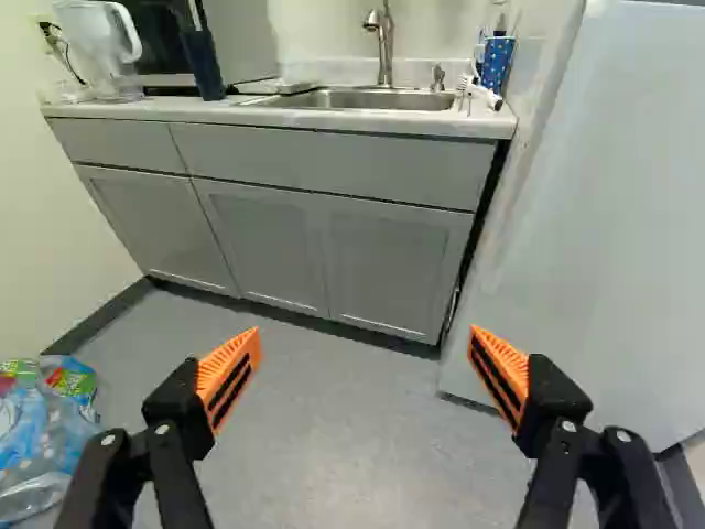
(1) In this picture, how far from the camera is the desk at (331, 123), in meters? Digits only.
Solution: 0.630
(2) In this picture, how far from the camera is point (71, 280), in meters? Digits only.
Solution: 1.071
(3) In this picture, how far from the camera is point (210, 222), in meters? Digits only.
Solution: 0.951
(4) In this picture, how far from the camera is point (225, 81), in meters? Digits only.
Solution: 0.872
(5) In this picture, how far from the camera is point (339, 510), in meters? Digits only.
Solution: 0.672
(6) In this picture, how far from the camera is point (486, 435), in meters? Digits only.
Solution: 0.800
